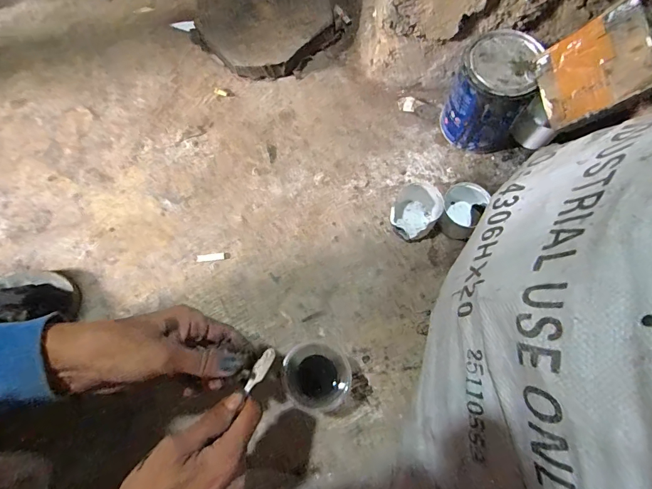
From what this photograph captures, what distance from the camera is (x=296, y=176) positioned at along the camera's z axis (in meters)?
0.581

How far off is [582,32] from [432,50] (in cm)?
20.4

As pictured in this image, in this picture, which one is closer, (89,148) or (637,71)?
(637,71)

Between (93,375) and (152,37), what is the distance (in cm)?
61.4

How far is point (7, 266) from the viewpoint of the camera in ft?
1.712

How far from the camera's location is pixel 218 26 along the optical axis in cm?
65.7

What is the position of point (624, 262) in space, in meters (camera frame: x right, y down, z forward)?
(0.161, 0.010, 0.208)

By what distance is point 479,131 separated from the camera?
548 mm

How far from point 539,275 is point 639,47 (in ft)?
0.981

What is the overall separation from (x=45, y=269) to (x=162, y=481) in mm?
390

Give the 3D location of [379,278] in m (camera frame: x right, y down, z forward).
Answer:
(0.074, 0.046, 0.532)

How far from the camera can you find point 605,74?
407 millimetres

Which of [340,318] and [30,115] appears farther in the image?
[30,115]

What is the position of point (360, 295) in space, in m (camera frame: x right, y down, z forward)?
(0.047, 0.069, 0.523)

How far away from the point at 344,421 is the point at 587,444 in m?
0.309

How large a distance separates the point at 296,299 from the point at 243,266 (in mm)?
88

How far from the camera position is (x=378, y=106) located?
0.630m

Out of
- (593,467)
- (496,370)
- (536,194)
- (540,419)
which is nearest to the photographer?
(593,467)

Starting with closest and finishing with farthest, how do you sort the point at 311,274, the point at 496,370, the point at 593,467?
the point at 593,467
the point at 496,370
the point at 311,274

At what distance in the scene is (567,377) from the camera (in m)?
0.217

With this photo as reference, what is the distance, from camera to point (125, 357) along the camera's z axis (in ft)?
0.890

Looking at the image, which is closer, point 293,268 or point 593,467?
point 593,467

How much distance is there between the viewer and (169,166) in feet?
1.912
